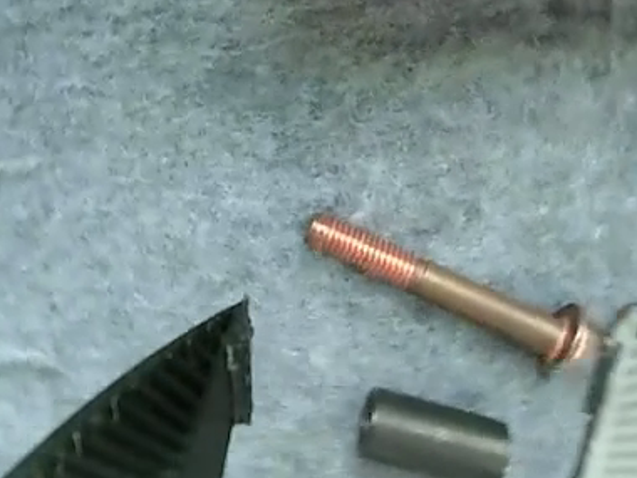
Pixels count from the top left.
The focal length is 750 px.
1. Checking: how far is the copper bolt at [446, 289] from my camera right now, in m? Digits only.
0.181
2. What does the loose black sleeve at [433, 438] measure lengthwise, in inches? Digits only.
1.4
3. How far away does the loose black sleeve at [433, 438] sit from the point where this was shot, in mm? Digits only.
178
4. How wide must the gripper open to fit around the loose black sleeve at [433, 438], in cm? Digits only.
1.7
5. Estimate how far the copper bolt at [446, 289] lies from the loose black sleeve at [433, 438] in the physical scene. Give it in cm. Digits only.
3.5
